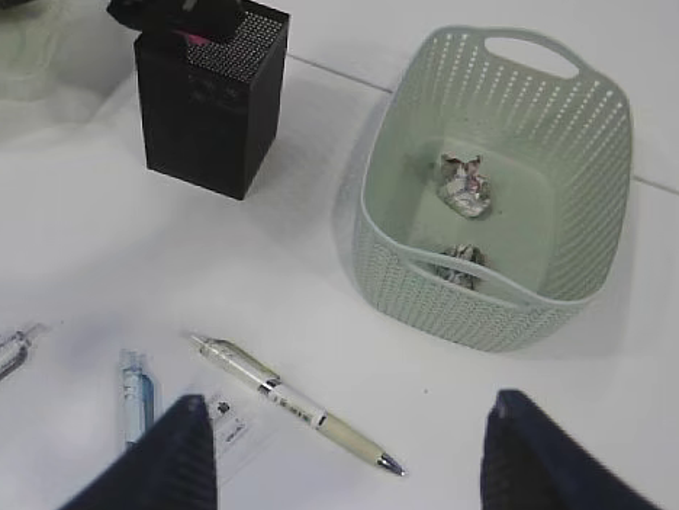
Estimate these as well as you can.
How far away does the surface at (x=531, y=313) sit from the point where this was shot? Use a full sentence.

The surface at (x=531, y=313) has a depth from the camera of 0.387 meters.

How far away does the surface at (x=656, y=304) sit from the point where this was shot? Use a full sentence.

The surface at (x=656, y=304) has a depth from the camera of 0.499 meters.

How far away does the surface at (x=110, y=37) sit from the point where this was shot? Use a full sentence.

The surface at (x=110, y=37) has a depth from the camera of 0.573 meters.

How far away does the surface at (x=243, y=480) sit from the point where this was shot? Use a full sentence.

The surface at (x=243, y=480) has a depth from the camera of 0.389 meters.

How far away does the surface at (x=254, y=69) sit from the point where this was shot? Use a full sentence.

The surface at (x=254, y=69) has a depth from the camera of 0.424 meters.

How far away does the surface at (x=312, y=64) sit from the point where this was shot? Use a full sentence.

The surface at (x=312, y=64) has a depth from the camera of 0.591 meters.

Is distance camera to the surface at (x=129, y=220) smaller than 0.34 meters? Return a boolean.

False

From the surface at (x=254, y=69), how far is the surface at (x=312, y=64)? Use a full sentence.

A string stretched from the surface at (x=254, y=69) to the surface at (x=312, y=64) would measure 0.175 meters.

